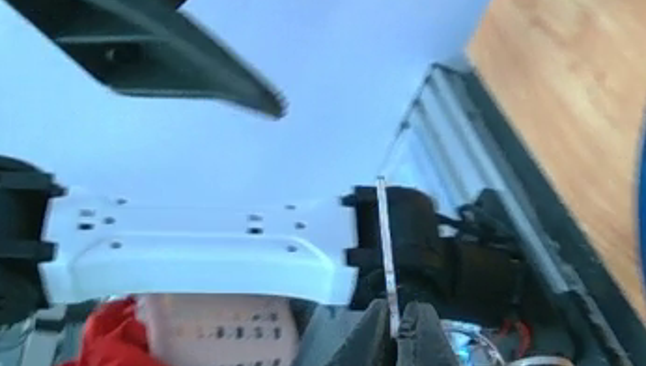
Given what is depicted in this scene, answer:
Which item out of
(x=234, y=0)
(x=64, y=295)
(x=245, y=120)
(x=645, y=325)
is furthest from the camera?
(x=245, y=120)

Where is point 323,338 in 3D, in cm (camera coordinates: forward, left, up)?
(94.8, -0.4, -18.4)

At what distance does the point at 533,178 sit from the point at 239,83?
1.521ft

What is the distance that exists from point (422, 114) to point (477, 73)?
0.270 ft

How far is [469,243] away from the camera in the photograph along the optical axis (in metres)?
0.602

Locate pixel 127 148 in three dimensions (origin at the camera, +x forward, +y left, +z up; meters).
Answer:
(0.852, 0.194, 0.034)

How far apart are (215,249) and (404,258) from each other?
0.403ft

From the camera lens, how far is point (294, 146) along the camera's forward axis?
0.888m

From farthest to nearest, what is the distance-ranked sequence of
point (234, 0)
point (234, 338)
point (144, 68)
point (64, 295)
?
point (234, 338) > point (234, 0) > point (64, 295) > point (144, 68)

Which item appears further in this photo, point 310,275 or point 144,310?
point 144,310

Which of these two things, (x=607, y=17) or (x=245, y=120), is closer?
(x=607, y=17)

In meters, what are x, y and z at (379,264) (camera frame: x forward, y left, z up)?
(0.536, -0.039, -0.054)

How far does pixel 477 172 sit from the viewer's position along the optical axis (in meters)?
0.721

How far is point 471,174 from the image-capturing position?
73.0 cm

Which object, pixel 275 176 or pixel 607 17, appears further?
pixel 275 176

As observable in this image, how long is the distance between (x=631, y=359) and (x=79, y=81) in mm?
564

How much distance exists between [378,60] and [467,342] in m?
0.336

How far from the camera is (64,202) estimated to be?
0.533m

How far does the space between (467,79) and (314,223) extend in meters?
0.328

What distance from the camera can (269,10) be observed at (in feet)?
2.601

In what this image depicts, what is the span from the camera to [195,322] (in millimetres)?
917

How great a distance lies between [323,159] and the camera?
905 millimetres

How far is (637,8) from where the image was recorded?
56.2 centimetres
